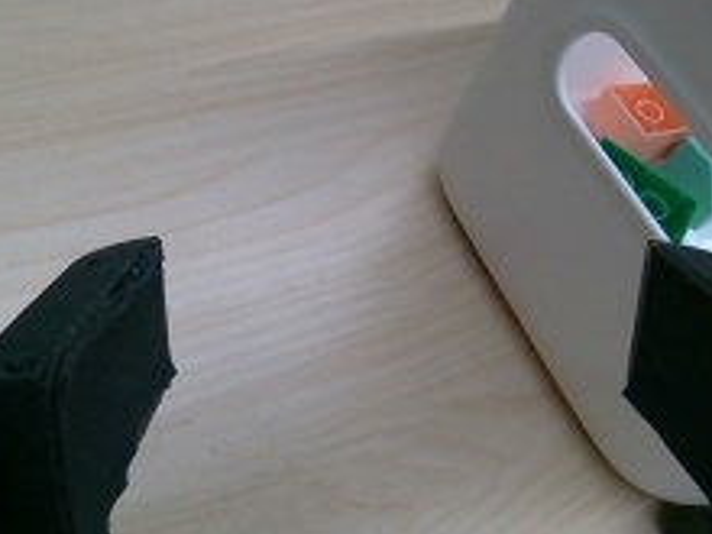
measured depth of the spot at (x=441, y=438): 23.5 cm
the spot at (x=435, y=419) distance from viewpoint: 23.8 cm
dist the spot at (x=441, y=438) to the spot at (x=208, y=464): 7.7 cm
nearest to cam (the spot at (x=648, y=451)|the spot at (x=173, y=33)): the spot at (x=648, y=451)
